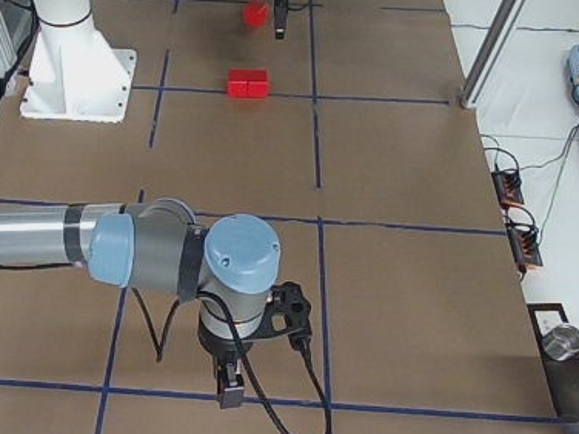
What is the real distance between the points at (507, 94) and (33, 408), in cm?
148.7
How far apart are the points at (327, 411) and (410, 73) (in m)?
0.96
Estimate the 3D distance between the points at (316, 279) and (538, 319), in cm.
44.3
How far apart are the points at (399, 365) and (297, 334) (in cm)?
45.8
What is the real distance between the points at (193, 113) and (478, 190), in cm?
69.8
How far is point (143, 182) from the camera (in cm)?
130.2
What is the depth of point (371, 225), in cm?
123.2
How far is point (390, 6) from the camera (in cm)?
169.7
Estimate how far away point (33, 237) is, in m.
0.71
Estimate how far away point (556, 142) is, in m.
1.51
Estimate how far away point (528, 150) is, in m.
1.50
